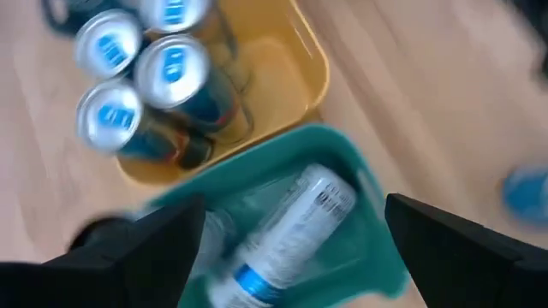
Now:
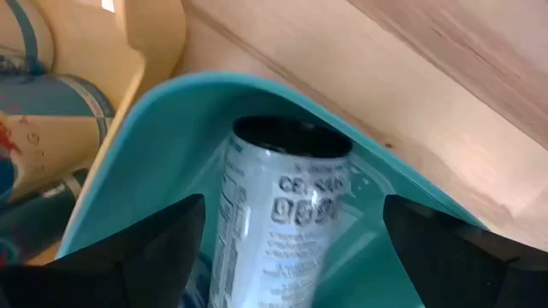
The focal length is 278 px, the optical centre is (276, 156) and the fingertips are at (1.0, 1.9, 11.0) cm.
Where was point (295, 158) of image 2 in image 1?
[339, 180]
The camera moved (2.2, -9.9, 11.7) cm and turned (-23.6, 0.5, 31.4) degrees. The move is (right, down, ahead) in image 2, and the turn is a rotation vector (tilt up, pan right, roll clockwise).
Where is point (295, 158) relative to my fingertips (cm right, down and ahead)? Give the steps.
Match in image 1: (339, 180)
Lens distortion: small
With the camera's turn undone = (339, 180) rotated by (23.6, -0.5, -31.4) degrees = (312, 28)
Parallax in y = 28 - 158 = -130 px
Pixels from centre = 28 - 156 = -128 px
Depth = (focal length * move down - pixels from centre * move ahead) / parallax = (278 * (-9.9) - (-128) * 11.7) / (-130) = (-2752.2 - (-1497.6)) / (-130) = -1254.6 / (-130) = 9.7 cm
Right of the camera = (x - centre x) * depth / focal length = (295 - 276) * 9.7 / 278 = 0.7 cm
Down from the camera = (y - centre y) * depth / focal length = (158 - 156) * 9.7 / 278 = 0.1 cm
From the fingertips = (right, down, depth) - fingertips = (0.7, 0.1, 9.7) - (1.0, 1.9, 11.0) = (-0.3, -1.8, -1.3) cm
If I closed now, would that point be between the fingertips? no
